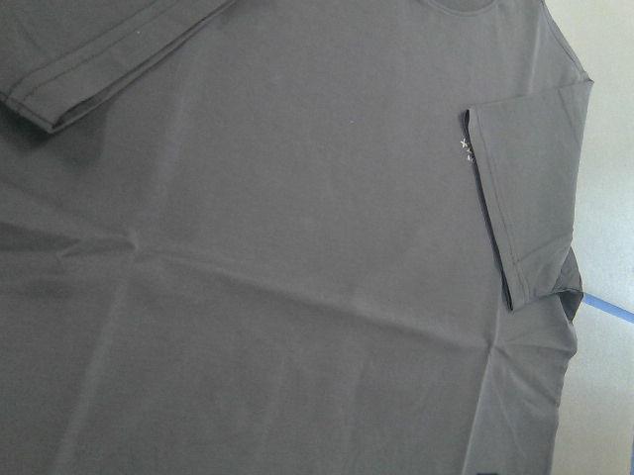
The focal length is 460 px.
Q1. how far is the surface at (541, 30) from the surface at (541, 300) in real life
Reply in plain English.
A1. The surface at (541, 300) and the surface at (541, 30) are 259mm apart.

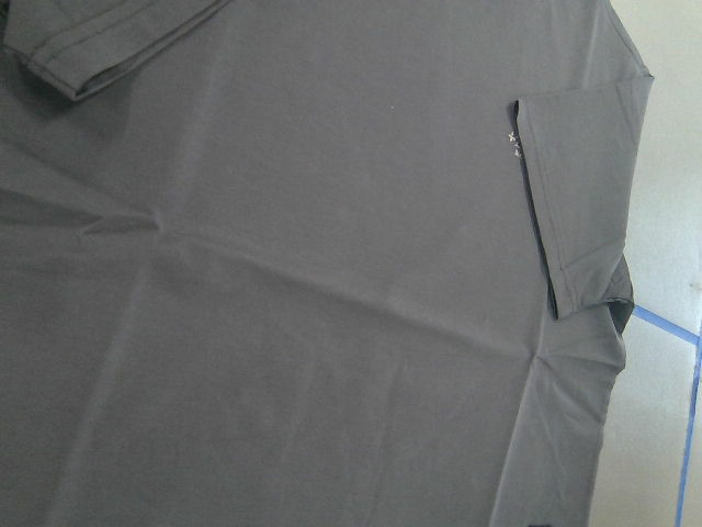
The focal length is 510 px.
Q2. how far is the surface at (235, 426) from the surface at (429, 41) in real life
Reply in plain English.
A2. The surface at (429, 41) and the surface at (235, 426) are 277mm apart.

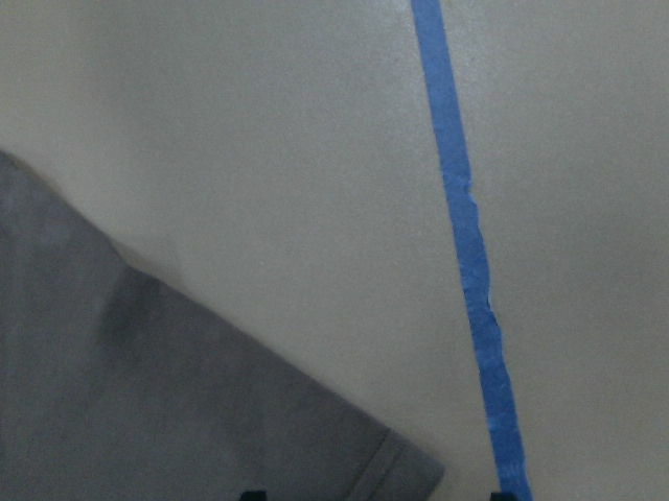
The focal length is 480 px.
Q3. how far is the surface at (431, 346) from the surface at (561, 125) in real life
Reply in plain English.
A3. The surface at (561, 125) and the surface at (431, 346) are 91mm apart.

